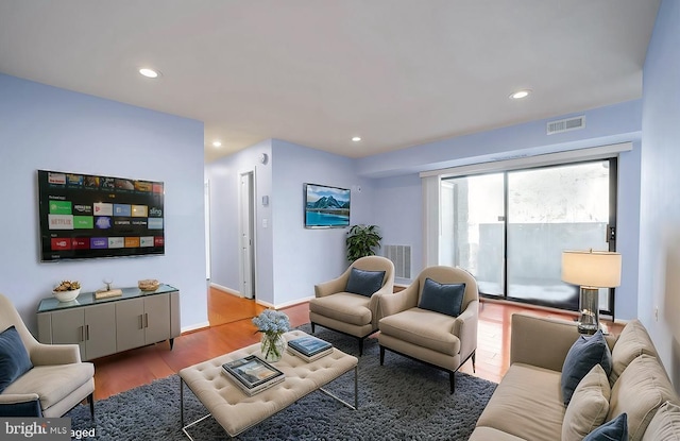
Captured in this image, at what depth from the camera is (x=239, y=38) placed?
2.06 meters

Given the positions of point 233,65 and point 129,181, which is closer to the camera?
point 233,65

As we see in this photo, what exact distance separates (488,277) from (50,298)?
5.70m

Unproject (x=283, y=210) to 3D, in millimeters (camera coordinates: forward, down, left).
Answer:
(4629, -151, 898)

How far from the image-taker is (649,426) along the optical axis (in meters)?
0.93

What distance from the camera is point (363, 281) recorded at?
3.56m

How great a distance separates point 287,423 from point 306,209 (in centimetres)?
335

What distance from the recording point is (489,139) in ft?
13.5

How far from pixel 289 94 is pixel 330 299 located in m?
2.27

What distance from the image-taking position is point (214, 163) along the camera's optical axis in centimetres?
595

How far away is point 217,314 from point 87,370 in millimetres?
2397

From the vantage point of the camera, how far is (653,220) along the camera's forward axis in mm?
1907

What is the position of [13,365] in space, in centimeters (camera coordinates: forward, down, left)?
(175, 86, 195)

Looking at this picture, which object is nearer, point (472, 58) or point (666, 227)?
point (666, 227)

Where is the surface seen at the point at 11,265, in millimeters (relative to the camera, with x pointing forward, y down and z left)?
(2551, 389, 2863)

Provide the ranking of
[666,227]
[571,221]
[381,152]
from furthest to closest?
1. [381,152]
2. [571,221]
3. [666,227]

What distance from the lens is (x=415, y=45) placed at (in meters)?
2.14

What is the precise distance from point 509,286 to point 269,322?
13.9 feet

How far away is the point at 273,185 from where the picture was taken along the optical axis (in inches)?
177

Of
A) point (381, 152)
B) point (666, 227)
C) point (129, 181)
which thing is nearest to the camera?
point (666, 227)

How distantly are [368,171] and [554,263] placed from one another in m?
3.33

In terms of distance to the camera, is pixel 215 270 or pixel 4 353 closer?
pixel 4 353

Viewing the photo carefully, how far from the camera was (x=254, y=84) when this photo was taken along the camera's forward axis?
274cm
